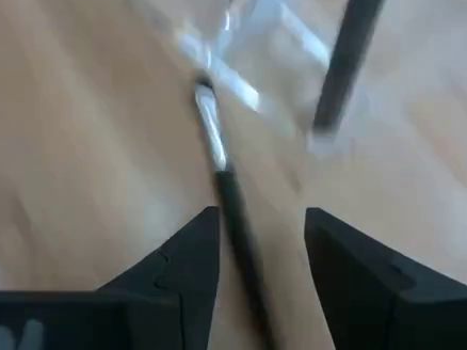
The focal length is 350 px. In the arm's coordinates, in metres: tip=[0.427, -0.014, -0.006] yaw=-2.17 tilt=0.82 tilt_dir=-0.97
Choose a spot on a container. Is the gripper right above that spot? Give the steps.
Container: at (260, 30)
Spot straight below the gripper: (250, 224)
Gap right in the image ≈ 0.007 m
Gap up in the image ≈ 0.089 m
Image right, in the arm's axes = (cos(yaw), sin(yaw)) = (cos(-2.17), sin(-2.17)) = (-0.564, -0.826)
Image up, in the arm's axes = (-sin(yaw), cos(yaw)) = (0.826, -0.564)
Move = gap right × image right + gap up × image up = 0.007 × (-0.564, -0.826) + 0.089 × (0.826, -0.564) = (0.070, -0.056) m
Goal = tip + move = (0.427, -0.014) + (0.070, -0.056) = (0.497, -0.070) m
Length of the move = √(0.070² + (-0.056)²) = 0.090 m
Lined up (within 0.02 m)? 0.090 ≥ 0.02, so no
